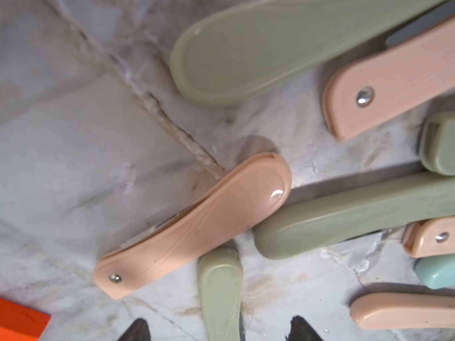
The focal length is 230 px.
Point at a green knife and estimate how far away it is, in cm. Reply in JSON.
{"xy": [319, 222], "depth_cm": 9.3}
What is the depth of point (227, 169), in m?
0.091
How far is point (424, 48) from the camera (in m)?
0.066
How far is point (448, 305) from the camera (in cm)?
13.2
